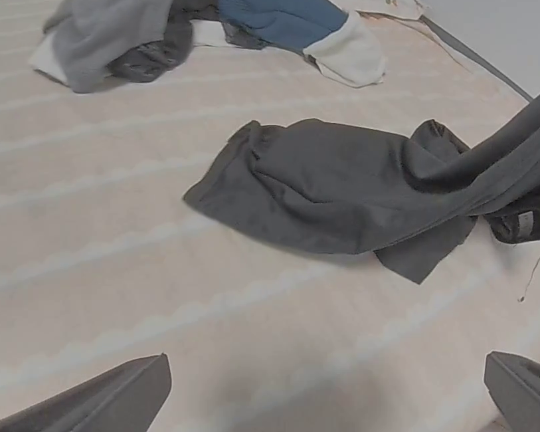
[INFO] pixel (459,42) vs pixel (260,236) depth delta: 437 mm.
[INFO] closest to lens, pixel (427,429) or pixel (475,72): Pixel (427,429).
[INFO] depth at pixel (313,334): 254 mm.
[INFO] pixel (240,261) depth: 287 mm.
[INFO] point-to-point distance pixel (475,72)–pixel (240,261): 737 mm.
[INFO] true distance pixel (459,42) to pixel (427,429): 886 mm.
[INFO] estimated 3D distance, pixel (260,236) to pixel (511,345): 256 mm.
